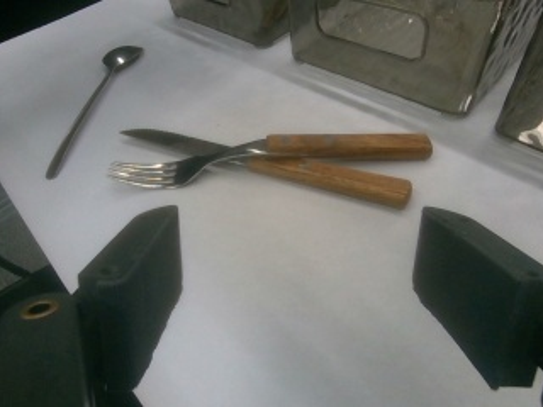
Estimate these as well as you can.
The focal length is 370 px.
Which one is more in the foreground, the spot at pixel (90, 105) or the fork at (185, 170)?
The fork at (185, 170).
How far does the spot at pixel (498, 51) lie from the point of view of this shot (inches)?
8.8 inches.
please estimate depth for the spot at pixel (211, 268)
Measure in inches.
7.7 inches.
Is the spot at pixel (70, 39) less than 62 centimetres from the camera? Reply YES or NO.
YES.
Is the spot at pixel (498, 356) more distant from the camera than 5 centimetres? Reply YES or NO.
YES.
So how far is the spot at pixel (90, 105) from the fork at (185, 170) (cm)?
13.6 centimetres.
